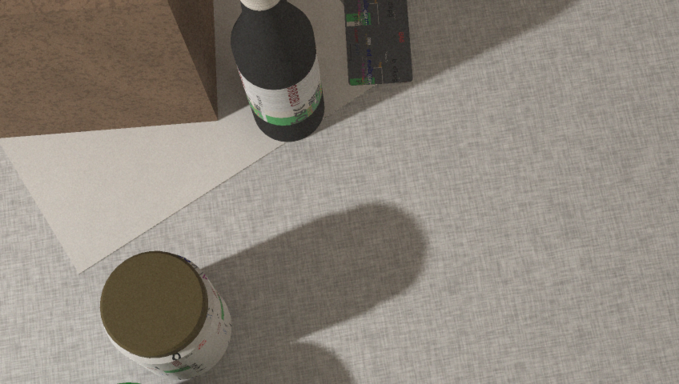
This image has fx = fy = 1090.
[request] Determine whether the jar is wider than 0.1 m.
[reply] no
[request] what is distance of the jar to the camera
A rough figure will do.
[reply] approximately 0.75 m
